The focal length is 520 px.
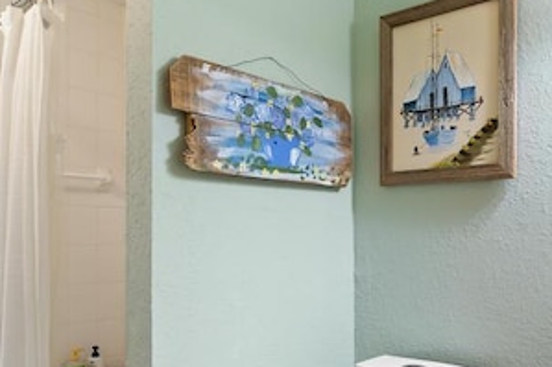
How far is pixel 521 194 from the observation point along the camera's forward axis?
152 cm

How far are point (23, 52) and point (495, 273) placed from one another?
1887 mm

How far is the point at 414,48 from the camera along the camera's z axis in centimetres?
185

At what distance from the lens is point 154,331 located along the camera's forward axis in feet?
4.47

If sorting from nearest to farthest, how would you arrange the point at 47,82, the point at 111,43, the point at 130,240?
the point at 130,240 < the point at 47,82 < the point at 111,43

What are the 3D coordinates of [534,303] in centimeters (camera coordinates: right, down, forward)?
(79, 37, 145)

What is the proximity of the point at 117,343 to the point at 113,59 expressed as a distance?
5.12 feet

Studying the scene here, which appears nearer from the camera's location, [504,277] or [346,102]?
[504,277]

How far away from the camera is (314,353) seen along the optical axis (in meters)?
1.77

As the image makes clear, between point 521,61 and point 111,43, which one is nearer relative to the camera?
point 521,61

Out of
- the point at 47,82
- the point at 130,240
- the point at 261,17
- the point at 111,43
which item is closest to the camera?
the point at 130,240

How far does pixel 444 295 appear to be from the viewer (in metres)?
1.67

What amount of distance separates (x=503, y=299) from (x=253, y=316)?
31.2 inches

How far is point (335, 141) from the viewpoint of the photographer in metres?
1.90

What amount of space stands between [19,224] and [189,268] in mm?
851

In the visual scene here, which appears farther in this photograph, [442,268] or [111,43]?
[111,43]

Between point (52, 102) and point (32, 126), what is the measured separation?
131mm

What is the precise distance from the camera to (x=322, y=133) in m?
1.85

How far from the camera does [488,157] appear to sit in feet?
5.26

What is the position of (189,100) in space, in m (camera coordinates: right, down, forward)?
(-0.22, -0.21, 1.48)

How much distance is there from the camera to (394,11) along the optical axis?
1.94 metres

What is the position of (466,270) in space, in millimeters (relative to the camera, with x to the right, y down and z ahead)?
(636, 288, 1625)

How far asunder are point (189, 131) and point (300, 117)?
442mm
